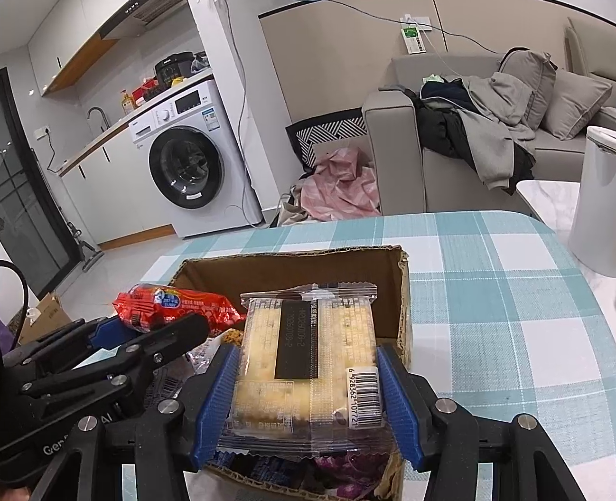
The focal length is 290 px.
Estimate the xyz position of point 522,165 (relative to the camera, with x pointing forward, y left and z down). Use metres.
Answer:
(0.972, -0.922, -0.396)

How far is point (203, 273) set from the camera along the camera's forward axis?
0.917 feet

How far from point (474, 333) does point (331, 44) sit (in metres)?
2.271

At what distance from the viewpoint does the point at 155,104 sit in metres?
1.537

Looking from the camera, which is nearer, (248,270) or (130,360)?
(130,360)

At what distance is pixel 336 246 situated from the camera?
1.463ft

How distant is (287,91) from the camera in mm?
2079

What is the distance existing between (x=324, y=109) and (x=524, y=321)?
2.217 m

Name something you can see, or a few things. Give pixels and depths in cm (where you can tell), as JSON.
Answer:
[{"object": "red pack", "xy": [173, 306], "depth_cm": 16.4}, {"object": "white bin", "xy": [610, 207]}]

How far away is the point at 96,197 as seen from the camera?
2.254 metres

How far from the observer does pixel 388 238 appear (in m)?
0.432

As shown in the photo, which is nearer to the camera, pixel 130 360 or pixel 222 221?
pixel 130 360

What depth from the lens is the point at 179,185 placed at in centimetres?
176.4

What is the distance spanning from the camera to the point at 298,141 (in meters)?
2.179

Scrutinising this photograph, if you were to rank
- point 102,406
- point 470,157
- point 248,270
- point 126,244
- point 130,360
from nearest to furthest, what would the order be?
point 102,406 < point 130,360 < point 248,270 < point 470,157 < point 126,244

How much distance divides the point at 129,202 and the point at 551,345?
8.945ft

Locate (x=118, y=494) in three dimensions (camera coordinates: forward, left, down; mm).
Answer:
(45, 53, 65)

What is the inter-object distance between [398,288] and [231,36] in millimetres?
1715
